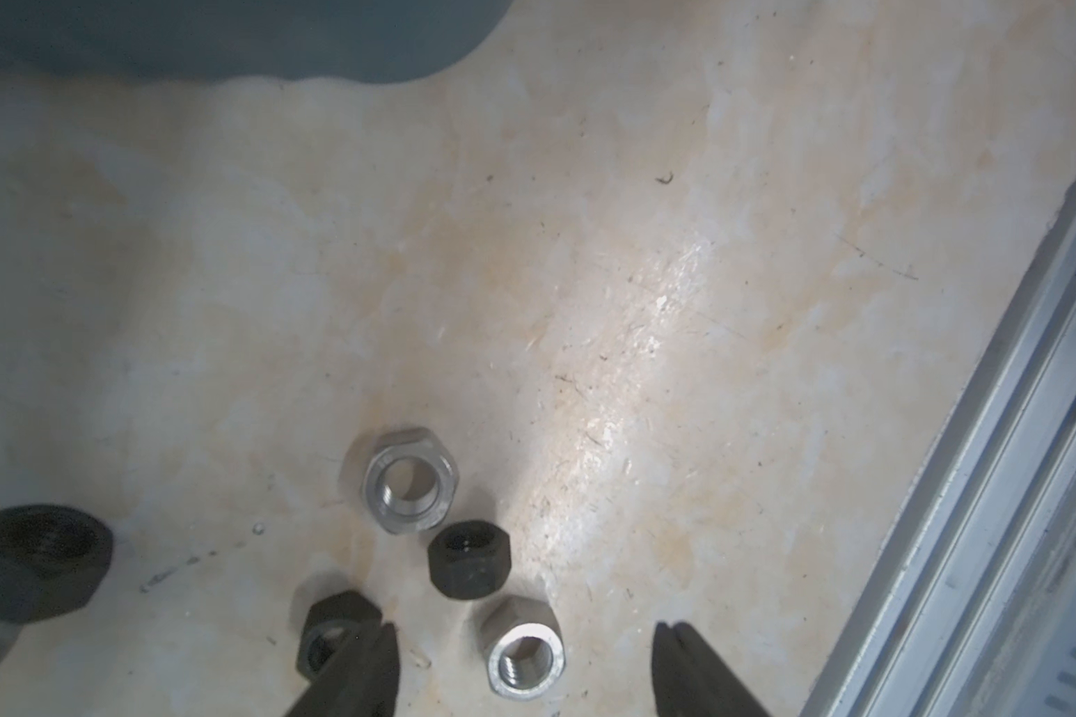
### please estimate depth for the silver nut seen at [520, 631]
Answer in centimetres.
Close to 13.2 cm.

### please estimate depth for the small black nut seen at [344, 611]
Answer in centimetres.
Close to 12.5 cm.

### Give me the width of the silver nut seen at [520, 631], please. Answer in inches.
That'd be about 0.9 in.

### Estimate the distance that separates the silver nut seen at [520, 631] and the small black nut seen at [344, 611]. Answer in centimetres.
Around 4.9 cm, point to point.

